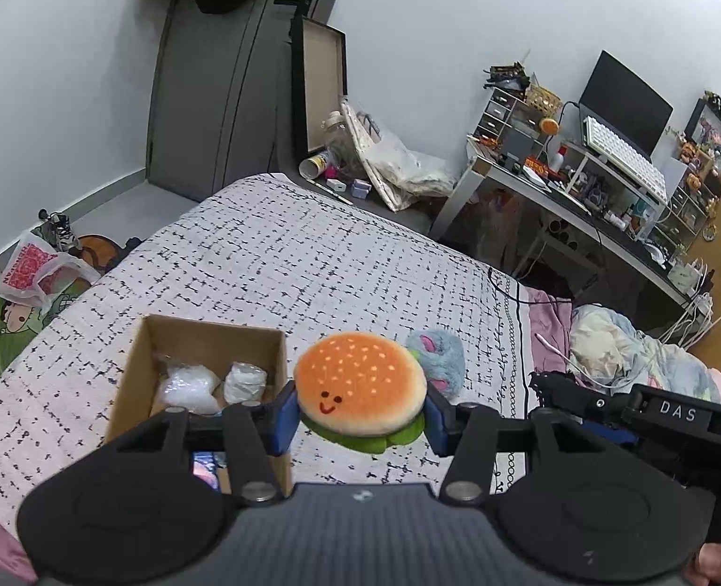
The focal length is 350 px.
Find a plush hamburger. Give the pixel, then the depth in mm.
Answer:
(360, 387), 117 mm

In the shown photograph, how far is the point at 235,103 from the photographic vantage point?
47.03 inches

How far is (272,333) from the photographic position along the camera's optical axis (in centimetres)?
34.6

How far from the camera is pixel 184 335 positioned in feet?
1.078

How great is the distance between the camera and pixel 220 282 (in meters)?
0.503

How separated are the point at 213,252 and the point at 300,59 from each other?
598 mm

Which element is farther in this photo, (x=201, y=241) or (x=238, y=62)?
(x=238, y=62)

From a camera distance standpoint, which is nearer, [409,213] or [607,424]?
[607,424]

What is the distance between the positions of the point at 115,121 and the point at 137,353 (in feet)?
4.647

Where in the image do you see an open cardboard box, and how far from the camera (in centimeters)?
(144, 363), 30.1 centimeters

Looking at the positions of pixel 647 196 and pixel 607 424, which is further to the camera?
pixel 647 196

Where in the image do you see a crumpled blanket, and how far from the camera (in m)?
(619, 349), 0.590 m

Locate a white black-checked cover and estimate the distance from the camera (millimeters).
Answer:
[271, 255], 581 millimeters

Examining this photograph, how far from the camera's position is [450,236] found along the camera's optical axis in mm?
1079

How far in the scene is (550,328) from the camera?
26.94 inches

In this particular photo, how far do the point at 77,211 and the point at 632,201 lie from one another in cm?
213.1

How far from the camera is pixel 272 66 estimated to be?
1.086m

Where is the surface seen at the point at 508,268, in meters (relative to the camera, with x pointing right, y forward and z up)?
(0.500, 1.110, 0.087)

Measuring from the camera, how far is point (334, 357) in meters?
0.128

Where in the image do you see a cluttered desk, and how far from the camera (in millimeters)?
(577,180), 848 millimeters

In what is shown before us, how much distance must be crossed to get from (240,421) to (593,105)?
1263 millimetres

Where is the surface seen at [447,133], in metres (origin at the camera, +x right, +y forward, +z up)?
(0.292, 1.079, 0.540)
